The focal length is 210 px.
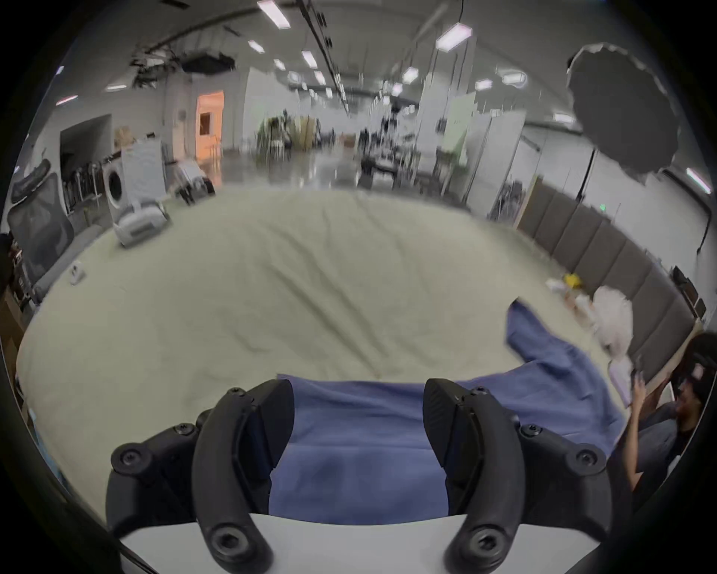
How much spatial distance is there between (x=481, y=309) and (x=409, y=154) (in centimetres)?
431.4

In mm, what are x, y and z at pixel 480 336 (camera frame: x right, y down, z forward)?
(211, 85, 324)

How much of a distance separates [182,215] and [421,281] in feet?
2.48

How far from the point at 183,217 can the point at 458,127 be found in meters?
4.28

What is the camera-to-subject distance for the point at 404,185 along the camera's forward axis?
359.4 centimetres

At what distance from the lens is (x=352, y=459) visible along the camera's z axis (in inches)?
6.25

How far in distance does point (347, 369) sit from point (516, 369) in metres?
0.28

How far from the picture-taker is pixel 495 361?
0.934 feet

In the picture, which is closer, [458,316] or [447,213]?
[458,316]

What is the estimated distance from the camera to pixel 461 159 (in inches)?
116.83

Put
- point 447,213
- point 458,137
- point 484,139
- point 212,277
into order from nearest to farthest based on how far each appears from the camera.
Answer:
1. point 212,277
2. point 447,213
3. point 484,139
4. point 458,137

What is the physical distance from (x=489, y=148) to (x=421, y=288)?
3.41 metres

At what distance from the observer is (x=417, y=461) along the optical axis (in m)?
0.17

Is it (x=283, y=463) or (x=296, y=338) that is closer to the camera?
(x=283, y=463)

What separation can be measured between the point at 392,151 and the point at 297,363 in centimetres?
439.0

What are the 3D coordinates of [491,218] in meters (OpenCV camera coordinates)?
(1.790, -0.941, 2.416)

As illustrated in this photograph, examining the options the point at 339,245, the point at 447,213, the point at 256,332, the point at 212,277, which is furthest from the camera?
the point at 447,213

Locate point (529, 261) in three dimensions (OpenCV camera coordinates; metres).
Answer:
(0.672, -0.101, 0.656)

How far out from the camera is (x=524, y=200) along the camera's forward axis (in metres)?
0.93

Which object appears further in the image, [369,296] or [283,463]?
[369,296]

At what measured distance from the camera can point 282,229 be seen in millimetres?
499

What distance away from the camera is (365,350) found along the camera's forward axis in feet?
0.89

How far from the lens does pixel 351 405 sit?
203 mm
